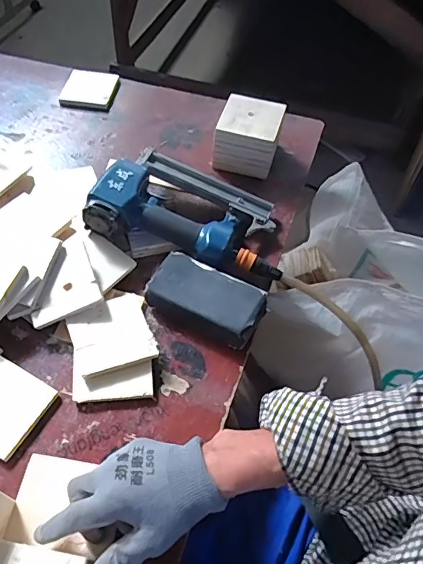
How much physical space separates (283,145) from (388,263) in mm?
255

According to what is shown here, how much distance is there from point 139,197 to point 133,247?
0.066 m

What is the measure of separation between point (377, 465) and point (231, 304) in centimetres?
24.7

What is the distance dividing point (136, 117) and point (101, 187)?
24.9 centimetres

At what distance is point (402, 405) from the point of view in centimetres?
38.9

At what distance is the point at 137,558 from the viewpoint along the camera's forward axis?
38.8 centimetres

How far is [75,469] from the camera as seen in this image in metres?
0.463

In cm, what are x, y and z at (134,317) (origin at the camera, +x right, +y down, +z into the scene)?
(-9.3, 4.3, 55.6)

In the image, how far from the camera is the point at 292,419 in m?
0.398

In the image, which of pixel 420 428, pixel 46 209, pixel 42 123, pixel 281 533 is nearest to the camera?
pixel 420 428

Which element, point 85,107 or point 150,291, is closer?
point 150,291

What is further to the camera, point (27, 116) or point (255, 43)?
point (255, 43)

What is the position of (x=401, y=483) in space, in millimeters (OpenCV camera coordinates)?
(156, 167, 392)

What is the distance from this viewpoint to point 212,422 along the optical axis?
52.1 centimetres

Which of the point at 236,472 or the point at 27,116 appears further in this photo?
the point at 27,116

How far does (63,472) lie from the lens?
1.516 feet

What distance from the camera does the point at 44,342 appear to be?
560mm

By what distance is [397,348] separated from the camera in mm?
656

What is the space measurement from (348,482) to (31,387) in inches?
13.64

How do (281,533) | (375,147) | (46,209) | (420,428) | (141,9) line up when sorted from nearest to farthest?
(420,428) → (281,533) → (46,209) → (141,9) → (375,147)

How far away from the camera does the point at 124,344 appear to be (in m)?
0.539

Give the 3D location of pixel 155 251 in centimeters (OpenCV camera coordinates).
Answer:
(-7.6, -4.0, 63.1)

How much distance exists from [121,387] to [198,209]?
0.976 feet
